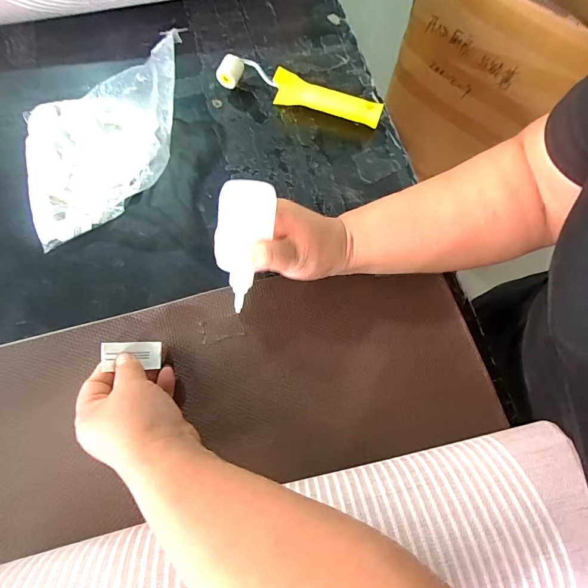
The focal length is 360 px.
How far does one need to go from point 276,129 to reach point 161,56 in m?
0.14

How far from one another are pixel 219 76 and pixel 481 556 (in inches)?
20.74

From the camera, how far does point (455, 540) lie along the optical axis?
23.7 cm

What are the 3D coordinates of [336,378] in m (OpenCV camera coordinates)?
(0.041, 0.080, 0.345)

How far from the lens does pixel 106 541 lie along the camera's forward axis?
261 millimetres

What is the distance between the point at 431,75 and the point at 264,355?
84.4 cm

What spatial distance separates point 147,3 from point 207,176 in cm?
29.0

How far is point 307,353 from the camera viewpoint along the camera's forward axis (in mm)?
352

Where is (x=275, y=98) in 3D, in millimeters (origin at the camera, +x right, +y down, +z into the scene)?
(-23, -243, 452)

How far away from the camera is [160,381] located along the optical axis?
0.32 metres

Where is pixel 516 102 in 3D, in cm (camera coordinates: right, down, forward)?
(46.4, -39.9, 75.8)

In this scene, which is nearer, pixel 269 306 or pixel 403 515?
pixel 403 515

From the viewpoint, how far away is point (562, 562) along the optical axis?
0.753 feet

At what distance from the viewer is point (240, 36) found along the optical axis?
49.5cm

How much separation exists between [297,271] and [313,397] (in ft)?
0.39

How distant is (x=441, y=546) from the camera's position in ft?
0.77

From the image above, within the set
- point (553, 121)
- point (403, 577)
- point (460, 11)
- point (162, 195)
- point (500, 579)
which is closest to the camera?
point (403, 577)

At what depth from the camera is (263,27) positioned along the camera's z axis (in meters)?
0.50

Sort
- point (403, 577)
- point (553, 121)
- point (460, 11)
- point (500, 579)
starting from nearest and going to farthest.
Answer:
point (403, 577) < point (500, 579) < point (553, 121) < point (460, 11)

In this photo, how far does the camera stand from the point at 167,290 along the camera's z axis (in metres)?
0.39

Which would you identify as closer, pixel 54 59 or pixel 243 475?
pixel 243 475

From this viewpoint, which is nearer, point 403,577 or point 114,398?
point 403,577

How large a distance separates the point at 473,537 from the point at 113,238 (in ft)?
1.36
